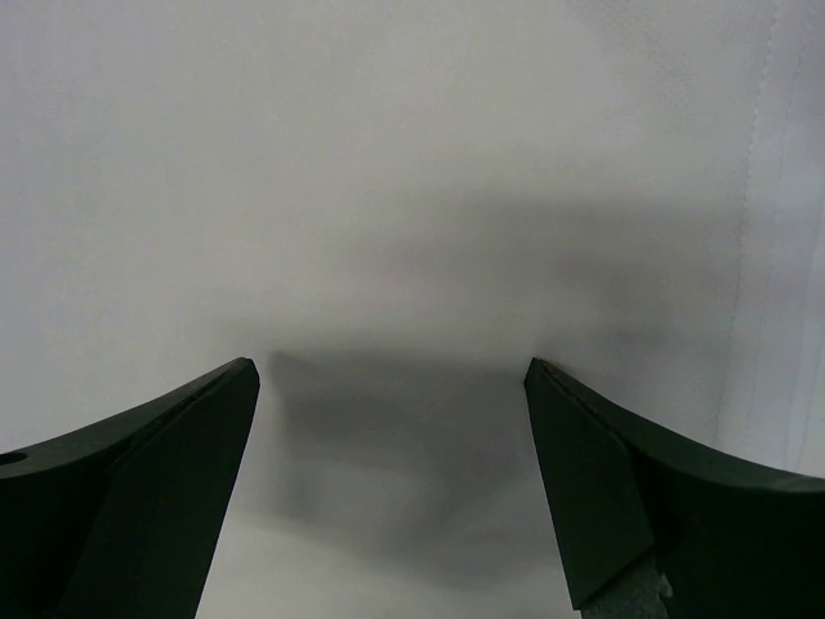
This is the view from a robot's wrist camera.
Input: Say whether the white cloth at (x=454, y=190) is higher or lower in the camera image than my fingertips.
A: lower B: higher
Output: B
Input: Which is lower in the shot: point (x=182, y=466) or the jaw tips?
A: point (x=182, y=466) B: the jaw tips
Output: A
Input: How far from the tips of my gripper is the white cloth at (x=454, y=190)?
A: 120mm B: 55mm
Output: B
